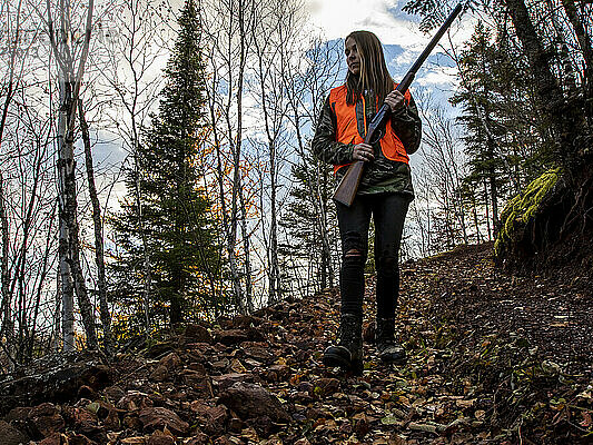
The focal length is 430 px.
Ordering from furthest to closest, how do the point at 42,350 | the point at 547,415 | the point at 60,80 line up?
the point at 42,350 → the point at 60,80 → the point at 547,415

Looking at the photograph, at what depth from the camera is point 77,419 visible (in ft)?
7.17

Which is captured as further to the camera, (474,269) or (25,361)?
(474,269)

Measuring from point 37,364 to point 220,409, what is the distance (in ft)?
7.59

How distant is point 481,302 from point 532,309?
2.89 feet

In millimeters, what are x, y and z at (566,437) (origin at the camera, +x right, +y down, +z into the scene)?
(1060, 844, 1711)

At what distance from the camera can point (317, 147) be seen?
3513mm

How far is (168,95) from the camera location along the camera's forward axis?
1476 centimetres

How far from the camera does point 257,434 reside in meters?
2.23

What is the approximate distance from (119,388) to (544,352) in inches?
102

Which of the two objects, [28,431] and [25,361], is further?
[25,361]

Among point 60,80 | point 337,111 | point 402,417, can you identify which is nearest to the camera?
point 402,417

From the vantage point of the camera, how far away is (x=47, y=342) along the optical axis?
7544mm

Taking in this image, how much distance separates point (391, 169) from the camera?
324cm

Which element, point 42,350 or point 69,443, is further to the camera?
point 42,350

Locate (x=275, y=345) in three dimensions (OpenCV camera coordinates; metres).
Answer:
(-0.19, 1.09, 3.82)

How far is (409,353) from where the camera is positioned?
363cm

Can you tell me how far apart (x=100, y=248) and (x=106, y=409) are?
3.43 metres

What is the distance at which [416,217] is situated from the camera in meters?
29.9

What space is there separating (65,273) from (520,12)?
6439mm

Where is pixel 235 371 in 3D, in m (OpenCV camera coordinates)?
(-0.44, 1.07, 3.11)

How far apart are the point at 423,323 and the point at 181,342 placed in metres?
2.60

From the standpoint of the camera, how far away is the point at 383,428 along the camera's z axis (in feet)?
7.49
